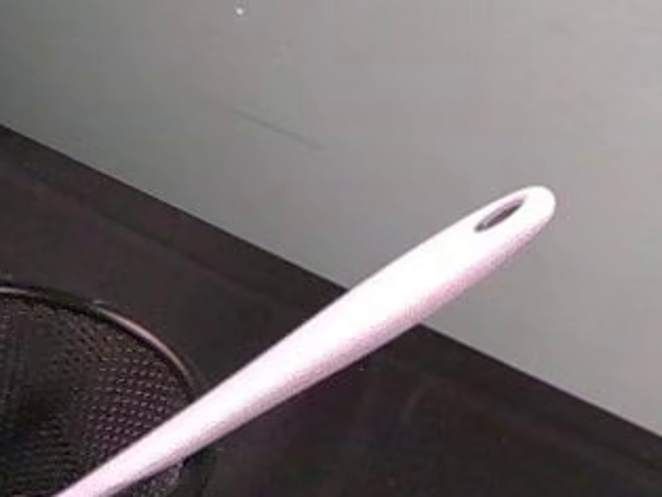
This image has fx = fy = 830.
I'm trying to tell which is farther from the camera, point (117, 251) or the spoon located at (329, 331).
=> point (117, 251)
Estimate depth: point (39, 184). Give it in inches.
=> 19 in, roughly.
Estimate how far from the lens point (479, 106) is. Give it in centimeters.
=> 70 cm from the camera.
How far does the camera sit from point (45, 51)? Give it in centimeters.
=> 82 cm.
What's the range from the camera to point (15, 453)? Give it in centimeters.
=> It's roughly 23 cm from the lens.
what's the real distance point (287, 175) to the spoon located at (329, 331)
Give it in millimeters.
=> Straight line: 633 mm.
